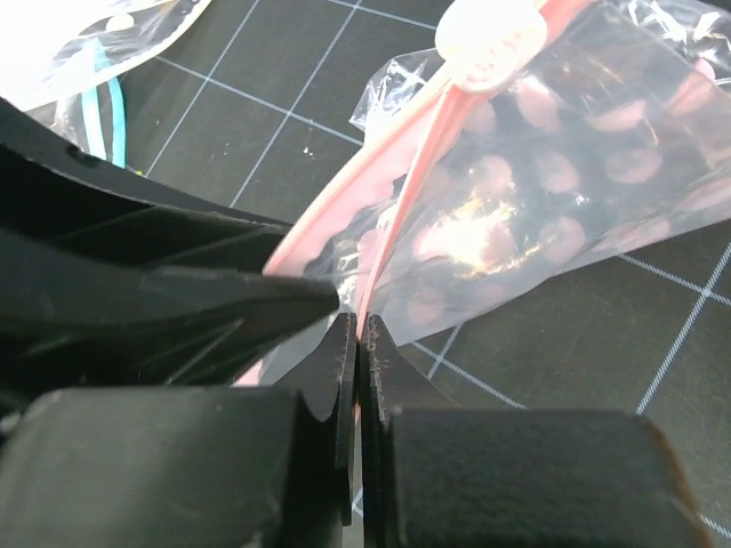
> How far back from the lens is the bag at <548, 217>? A rough figure will do.
That's 273 mm.
> I need to know: is point <511, 31> nearer the camera than point <658, 171> is? Write 1 for yes and 0 for no.
1
> What's the camera's distance to point <135, 156>? A rough figure will do.
The depth is 416 mm.
> Looking at this photo, what's the depth of point <81, 379>? A rough figure will do.
110 mm.
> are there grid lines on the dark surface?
yes, thin pale ones
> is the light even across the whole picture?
no, there's bright glare on the shiny plastic and the top left corner is washed out.
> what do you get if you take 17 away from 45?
45 minus 17 is 28.
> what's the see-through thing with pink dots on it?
it's a clear plastic bag with a pink zip closure.
